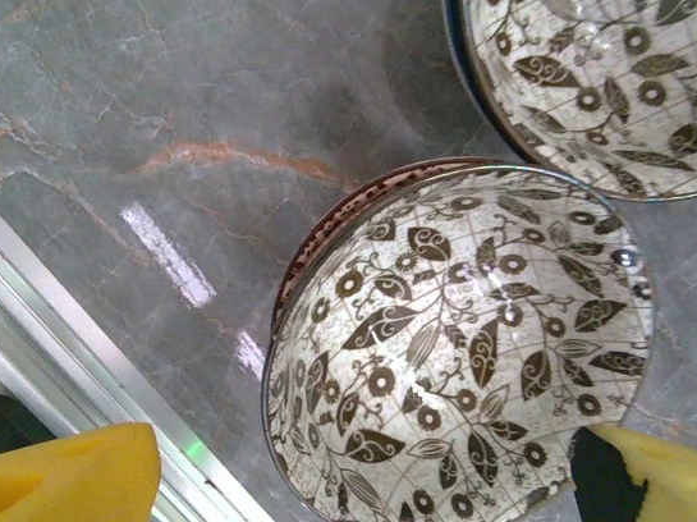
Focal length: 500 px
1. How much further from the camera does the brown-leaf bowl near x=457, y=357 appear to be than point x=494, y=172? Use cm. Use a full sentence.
The front-to-back separation from point x=494, y=172 back to the brown-leaf bowl near x=457, y=357 is 6.7 cm.
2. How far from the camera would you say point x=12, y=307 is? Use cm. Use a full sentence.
Point x=12, y=307 appears at a camera distance of 20.9 cm.
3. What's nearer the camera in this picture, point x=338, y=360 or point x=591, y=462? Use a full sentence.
When point x=338, y=360 and point x=591, y=462 are compared by distance to the camera, the closer is point x=591, y=462.
